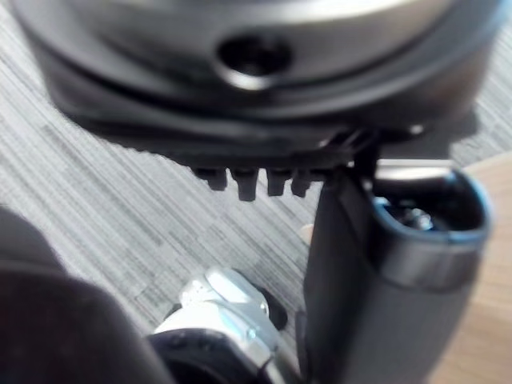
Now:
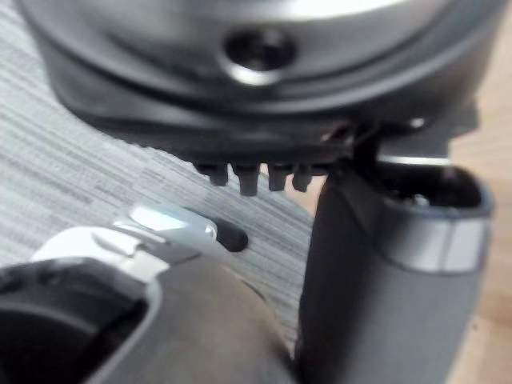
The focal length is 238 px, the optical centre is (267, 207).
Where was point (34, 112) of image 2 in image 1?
[144, 162]
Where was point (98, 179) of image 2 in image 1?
[173, 226]
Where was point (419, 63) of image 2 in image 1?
moved
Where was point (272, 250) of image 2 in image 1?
hidden
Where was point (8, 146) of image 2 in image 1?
[115, 184]
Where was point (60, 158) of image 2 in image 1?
[151, 202]
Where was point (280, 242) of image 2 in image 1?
hidden
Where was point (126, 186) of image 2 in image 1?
[192, 236]
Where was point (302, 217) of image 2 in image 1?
hidden
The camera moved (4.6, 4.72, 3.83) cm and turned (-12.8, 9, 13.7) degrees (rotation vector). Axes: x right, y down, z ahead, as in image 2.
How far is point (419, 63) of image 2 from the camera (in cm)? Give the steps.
Match in image 1: it moved, so can't triangulate
Depth by eye ≈ 4.1 cm
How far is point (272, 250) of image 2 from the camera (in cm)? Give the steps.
Match in image 1: hidden, so can't triangulate
Depth by eye ≈ 65.2 cm
